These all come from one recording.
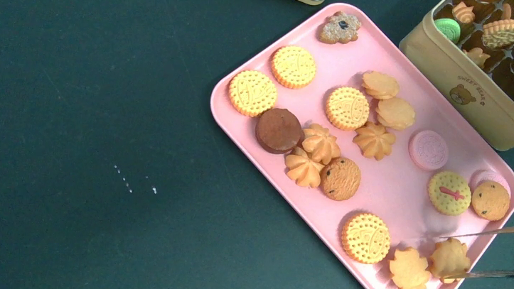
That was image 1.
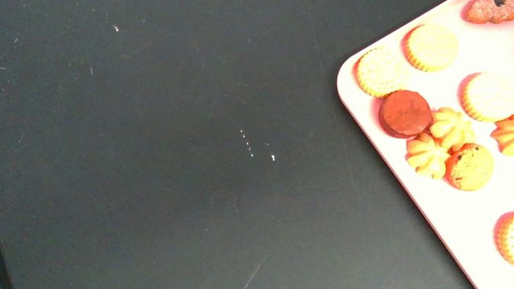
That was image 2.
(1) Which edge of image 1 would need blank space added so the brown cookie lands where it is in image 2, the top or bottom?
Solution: Bottom
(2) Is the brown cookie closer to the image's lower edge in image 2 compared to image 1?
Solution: No
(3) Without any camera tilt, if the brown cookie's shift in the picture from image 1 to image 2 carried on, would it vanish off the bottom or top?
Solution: Top
